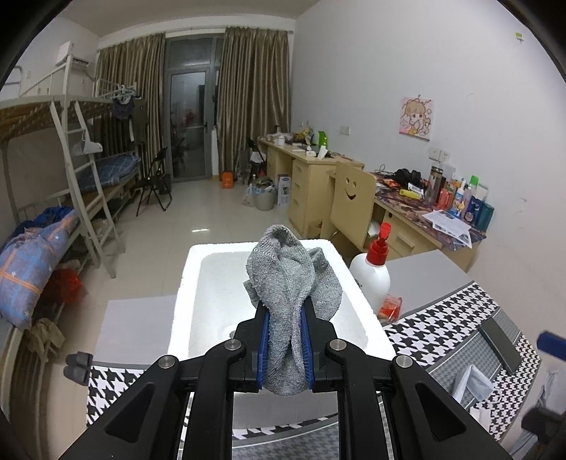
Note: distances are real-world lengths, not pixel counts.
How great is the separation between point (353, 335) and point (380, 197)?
3.085 ft

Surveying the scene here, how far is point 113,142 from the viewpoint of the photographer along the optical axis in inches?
93.97

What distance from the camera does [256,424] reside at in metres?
0.204

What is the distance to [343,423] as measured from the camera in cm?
4.7

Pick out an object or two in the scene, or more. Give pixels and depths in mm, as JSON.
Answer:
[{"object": "open white foam box", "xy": [184, 279], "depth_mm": 199}, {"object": "grey knitted cloth", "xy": [288, 283], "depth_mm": 109}]

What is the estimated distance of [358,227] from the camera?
1144mm

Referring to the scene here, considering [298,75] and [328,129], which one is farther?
[298,75]

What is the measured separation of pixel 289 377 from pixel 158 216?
2.681 m

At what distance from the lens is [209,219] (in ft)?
7.462

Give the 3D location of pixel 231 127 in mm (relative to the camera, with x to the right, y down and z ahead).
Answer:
(-842, -1880, 3015)

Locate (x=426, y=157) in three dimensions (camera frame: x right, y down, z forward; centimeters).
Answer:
(95.8, -60.0, 115.7)

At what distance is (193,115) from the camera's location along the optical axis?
2.873 m

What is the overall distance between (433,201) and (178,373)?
53.07 inches

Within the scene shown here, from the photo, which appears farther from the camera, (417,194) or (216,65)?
(216,65)

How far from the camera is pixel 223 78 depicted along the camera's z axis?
253.8cm

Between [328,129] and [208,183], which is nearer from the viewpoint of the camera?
[328,129]

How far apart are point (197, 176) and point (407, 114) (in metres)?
3.327

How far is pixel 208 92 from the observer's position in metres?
2.721
